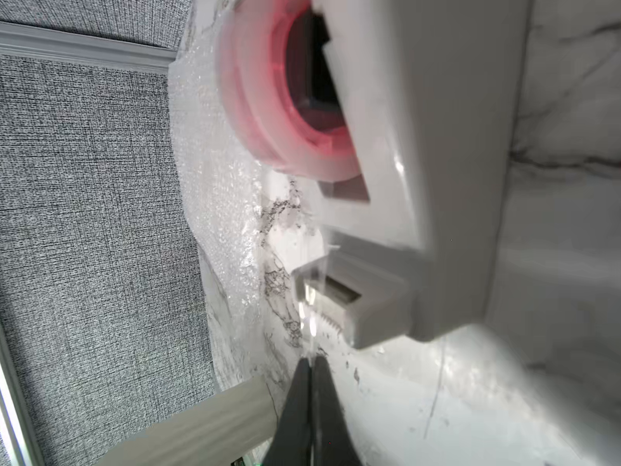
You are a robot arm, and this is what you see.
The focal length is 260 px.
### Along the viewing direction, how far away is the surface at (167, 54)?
551 millimeters

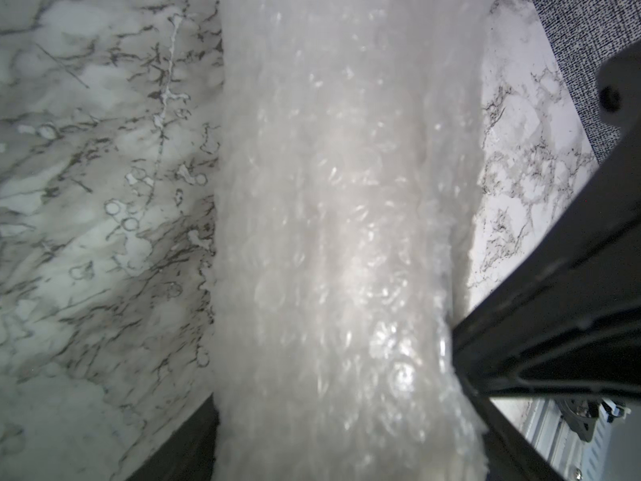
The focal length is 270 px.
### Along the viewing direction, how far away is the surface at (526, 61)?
283 millimeters

